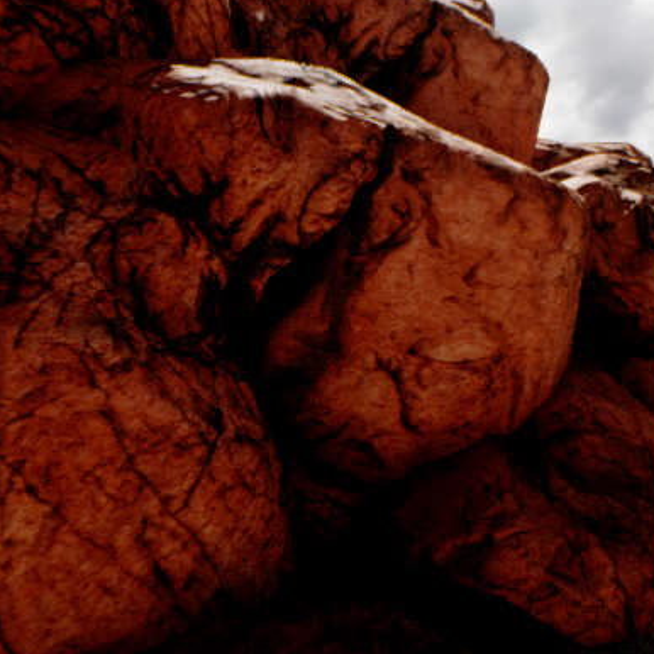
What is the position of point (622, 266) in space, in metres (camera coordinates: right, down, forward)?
(12.68, -2.59, 23.34)

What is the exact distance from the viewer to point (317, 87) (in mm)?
17403

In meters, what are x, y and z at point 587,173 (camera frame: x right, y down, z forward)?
(13.28, -7.84, 27.80)

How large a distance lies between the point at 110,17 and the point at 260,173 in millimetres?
7161

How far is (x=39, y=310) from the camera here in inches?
432

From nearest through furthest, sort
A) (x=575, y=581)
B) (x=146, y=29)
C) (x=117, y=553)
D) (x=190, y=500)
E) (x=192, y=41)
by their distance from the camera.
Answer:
1. (x=117, y=553)
2. (x=190, y=500)
3. (x=575, y=581)
4. (x=146, y=29)
5. (x=192, y=41)

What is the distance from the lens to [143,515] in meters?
11.5

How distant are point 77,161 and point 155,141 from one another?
2.02 m

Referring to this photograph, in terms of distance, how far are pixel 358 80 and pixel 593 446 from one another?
62.8 feet

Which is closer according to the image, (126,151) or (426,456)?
(126,151)

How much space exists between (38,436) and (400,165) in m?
12.1

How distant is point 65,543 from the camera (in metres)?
10.7

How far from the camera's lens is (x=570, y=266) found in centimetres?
1863

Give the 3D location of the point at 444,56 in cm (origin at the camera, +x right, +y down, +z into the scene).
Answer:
(612, -1404, 2828)

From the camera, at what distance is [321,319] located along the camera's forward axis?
16.4 m

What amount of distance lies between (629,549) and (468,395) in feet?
19.4

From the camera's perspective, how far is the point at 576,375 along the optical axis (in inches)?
780

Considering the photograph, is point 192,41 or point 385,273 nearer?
point 385,273

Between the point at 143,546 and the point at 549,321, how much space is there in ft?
45.7

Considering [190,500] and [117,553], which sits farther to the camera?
[190,500]

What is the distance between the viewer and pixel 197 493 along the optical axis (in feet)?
39.4

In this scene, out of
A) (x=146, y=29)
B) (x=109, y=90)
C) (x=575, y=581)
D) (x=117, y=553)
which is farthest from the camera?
(x=146, y=29)

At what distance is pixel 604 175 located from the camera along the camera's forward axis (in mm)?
27616
